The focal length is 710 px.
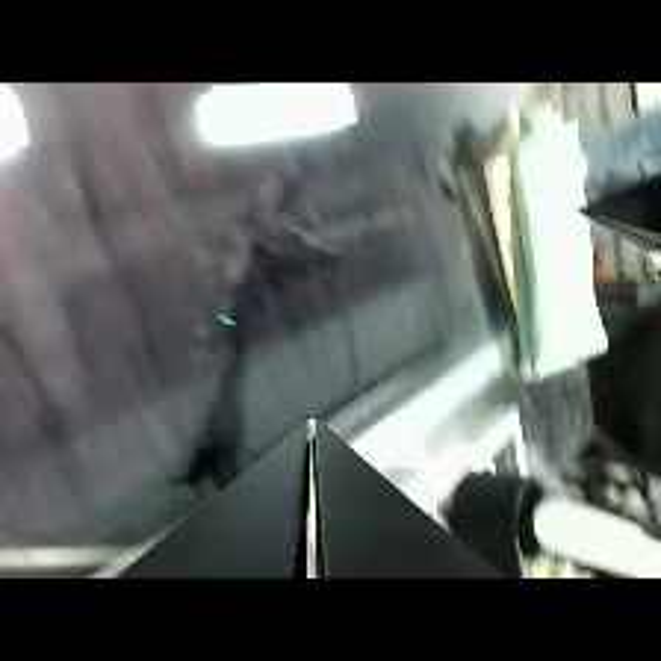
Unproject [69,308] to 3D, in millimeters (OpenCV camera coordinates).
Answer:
(-137, -19, 405)

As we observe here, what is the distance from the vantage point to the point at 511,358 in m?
0.919

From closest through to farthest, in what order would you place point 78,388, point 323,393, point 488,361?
point 78,388
point 323,393
point 488,361

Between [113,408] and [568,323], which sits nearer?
[113,408]

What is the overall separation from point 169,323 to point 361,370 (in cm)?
22.6

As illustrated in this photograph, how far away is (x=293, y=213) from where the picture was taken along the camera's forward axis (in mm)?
567

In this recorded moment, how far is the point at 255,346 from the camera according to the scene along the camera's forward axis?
1.732 ft

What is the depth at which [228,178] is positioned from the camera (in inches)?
20.07

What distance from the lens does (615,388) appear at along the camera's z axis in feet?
5.644

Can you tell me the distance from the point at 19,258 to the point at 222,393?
0.568 ft

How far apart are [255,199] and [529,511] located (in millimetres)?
419

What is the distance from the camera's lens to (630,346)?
66.63 inches

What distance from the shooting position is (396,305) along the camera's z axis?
0.689 metres

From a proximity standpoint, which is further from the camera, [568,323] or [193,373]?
[568,323]

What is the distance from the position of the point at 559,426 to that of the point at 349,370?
0.569 metres

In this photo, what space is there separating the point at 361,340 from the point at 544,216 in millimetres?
420

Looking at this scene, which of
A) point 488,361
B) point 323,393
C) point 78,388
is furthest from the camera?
point 488,361

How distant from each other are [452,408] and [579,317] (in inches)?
13.31

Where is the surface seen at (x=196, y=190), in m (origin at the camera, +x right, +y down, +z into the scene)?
(-0.077, -0.104, 0.485)

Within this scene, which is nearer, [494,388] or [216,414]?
[216,414]

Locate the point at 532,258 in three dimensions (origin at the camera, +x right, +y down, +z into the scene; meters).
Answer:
(0.285, -0.106, 0.900)

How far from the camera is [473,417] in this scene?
2.700 feet

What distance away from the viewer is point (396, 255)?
69.0 centimetres
